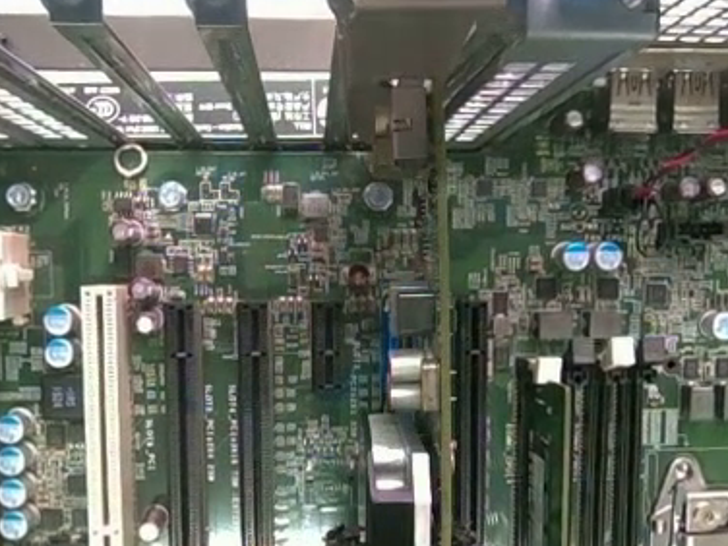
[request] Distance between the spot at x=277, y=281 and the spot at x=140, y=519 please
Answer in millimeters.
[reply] 79
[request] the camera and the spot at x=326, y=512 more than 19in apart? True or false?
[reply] false
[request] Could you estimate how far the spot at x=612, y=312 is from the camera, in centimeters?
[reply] 22.4
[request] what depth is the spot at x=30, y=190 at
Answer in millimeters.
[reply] 214
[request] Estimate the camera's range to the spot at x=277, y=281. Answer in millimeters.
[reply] 219
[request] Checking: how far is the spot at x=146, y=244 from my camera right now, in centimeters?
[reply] 21.6
